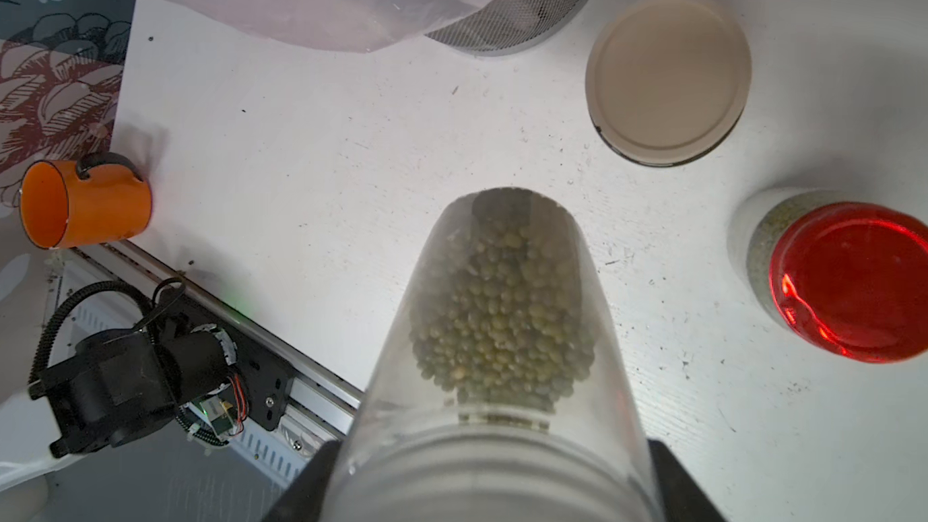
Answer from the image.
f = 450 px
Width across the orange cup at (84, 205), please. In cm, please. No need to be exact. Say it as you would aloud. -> Nine centimetres.
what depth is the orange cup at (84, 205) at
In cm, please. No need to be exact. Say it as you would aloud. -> Forty-seven centimetres.
